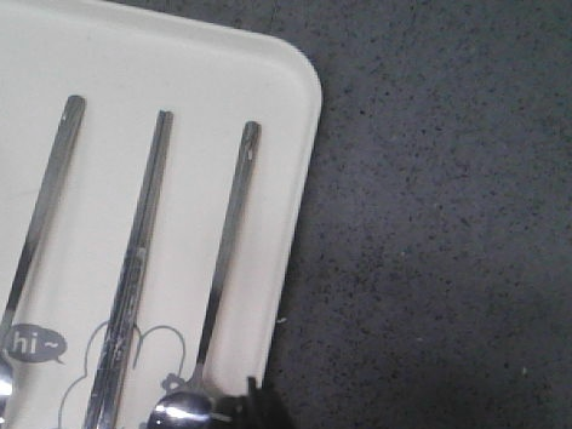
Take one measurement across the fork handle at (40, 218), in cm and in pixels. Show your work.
Real span ≈ 13.5 cm
Edges: (2, 348), (78, 95)
Span in pixels = √((78 − 2)² + (348 − 95)²) = 264 px
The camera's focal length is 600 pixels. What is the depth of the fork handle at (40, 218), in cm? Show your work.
Depth = focal length × real span / span in pixels = 600 × 13.5 / 264 = 30.7 cm
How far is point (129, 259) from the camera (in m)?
0.299
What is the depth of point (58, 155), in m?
0.309
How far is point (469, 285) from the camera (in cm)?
30.2
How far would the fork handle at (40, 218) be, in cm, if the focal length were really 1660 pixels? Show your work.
Depth = focal length × real span / span in pixels = 1660 × 13.5 / 264 = 84.9 cm
